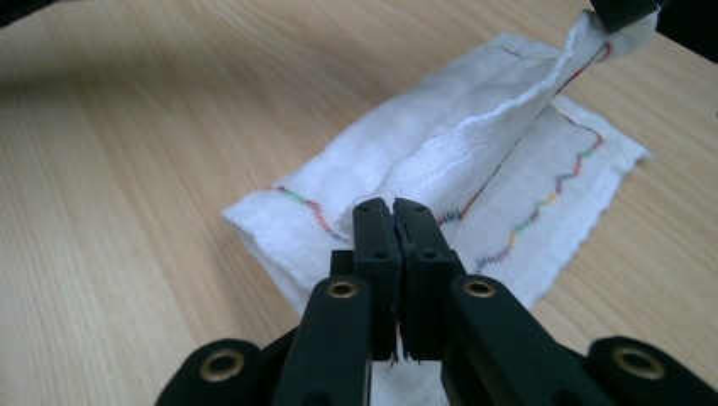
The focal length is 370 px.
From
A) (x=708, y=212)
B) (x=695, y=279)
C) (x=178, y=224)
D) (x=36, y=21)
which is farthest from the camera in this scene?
(x=36, y=21)

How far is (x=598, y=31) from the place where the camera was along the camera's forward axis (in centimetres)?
20.7

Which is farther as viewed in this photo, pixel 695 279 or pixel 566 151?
pixel 566 151

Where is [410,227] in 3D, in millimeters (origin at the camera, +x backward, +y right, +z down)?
(-93, 13, 6)

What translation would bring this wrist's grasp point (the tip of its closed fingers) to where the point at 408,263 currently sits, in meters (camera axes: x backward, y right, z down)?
(0.031, 0.002, 0.007)

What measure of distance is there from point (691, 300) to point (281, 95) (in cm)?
27.3

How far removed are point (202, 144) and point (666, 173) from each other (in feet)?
1.037

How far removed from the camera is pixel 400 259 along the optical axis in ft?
0.271

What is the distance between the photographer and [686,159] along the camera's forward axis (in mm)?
274

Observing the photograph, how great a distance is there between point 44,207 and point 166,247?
6.6cm

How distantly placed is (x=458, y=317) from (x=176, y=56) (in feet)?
0.907

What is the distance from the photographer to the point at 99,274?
0.543 ft

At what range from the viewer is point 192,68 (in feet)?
0.842

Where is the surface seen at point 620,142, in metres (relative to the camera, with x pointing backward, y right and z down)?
(-0.274, 0.197, -0.045)

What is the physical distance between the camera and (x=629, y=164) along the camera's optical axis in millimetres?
261

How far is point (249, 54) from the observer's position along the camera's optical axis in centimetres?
27.5

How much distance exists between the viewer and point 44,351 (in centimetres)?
14.5

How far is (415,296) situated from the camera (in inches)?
3.08

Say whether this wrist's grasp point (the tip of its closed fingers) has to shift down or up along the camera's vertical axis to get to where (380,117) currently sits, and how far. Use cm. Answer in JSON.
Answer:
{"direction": "up", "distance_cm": 6.2}

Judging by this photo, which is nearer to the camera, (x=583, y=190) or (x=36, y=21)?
(x=583, y=190)

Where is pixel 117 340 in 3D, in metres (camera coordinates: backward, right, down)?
(-0.151, -0.099, 0.057)

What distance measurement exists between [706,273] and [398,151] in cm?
19.4

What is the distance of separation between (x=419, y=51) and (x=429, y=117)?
9.2 centimetres

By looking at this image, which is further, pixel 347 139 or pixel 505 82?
pixel 505 82

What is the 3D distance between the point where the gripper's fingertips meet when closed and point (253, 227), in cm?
8.7

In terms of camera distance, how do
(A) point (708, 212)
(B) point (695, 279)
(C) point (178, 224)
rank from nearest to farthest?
1. (C) point (178, 224)
2. (B) point (695, 279)
3. (A) point (708, 212)

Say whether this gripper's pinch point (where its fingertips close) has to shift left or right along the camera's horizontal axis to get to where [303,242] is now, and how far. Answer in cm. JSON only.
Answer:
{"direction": "left", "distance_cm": 3.5}
